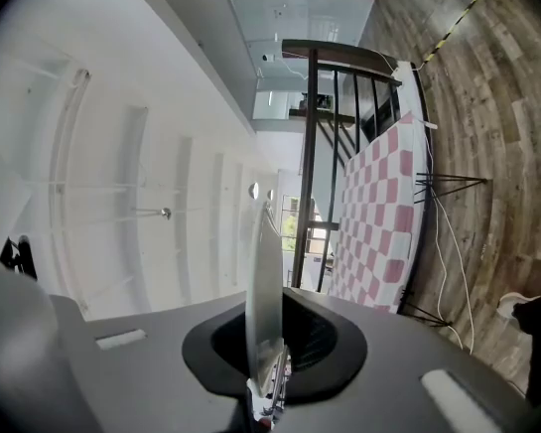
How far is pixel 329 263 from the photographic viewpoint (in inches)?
241.90

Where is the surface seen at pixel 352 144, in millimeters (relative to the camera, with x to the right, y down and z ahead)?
(1424, -1254, 2247)

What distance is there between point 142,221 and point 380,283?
3.21m

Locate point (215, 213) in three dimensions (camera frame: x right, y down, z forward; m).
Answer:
(-1.668, -0.100, 4.488)

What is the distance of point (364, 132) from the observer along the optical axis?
83.16 inches

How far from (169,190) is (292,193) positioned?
448.7cm

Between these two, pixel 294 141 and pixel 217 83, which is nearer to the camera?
pixel 217 83

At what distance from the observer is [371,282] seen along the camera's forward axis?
48.5 centimetres

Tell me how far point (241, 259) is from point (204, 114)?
512.2 centimetres

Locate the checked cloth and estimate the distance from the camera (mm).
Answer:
(383, 222), 459 mm

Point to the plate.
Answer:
(264, 272)

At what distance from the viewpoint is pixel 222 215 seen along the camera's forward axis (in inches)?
187.14

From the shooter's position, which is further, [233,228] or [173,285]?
[233,228]

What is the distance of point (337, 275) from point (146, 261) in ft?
10.15

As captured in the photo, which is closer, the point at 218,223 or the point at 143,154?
the point at 143,154

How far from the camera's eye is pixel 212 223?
4536 millimetres

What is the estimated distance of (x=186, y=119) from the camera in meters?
2.31

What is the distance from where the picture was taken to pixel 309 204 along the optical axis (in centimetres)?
107.3

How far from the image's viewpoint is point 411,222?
0.37 metres
